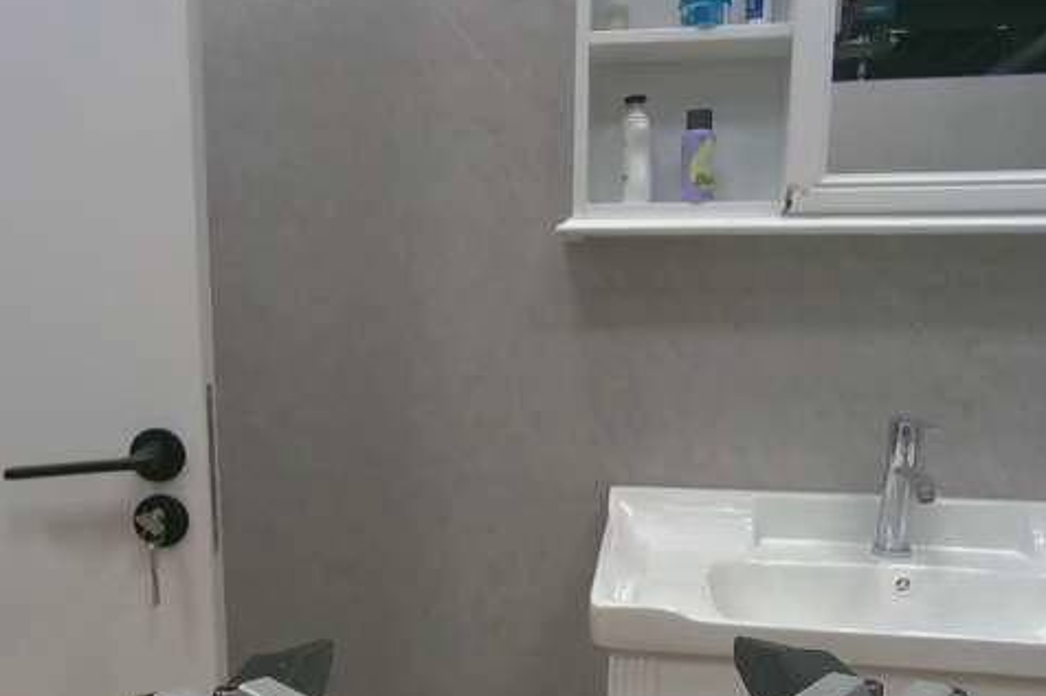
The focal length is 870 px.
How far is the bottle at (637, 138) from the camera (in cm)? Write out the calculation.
Actual size ≈ 13.9 cm
Opposite edges: (637, 95), (637, 200)
Size in pixels = 200 − 95 = 105 px
Depth = focal length × actual size / size in pixels = 870 × 13.9 / 105 = 115.2 cm
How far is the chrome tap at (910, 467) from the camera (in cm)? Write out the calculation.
Actual size ≈ 17.5 cm
Opposite edges: (901, 555), (916, 420)
Size in pixels = √((916 − 901)² + (555 − 420)²) = 136 px
Depth = focal length × actual size / size in pixels = 870 × 17.5 / 136 = 111.9 cm
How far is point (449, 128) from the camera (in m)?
1.167
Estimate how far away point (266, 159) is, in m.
1.205
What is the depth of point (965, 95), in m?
1.010
